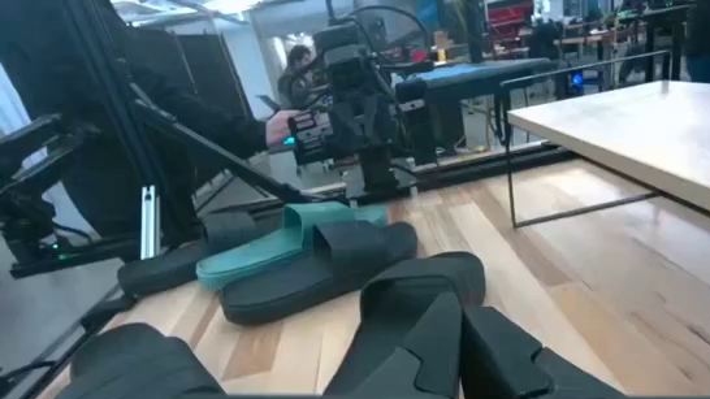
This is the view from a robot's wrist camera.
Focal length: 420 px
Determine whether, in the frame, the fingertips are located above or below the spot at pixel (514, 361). above
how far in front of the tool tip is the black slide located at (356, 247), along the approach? 33.7 centimetres
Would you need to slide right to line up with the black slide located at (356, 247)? no
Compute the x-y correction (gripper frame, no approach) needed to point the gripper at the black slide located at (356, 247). left: 7.8 centimetres and down: 12.2 centimetres
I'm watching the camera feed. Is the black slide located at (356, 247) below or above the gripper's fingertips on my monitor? above
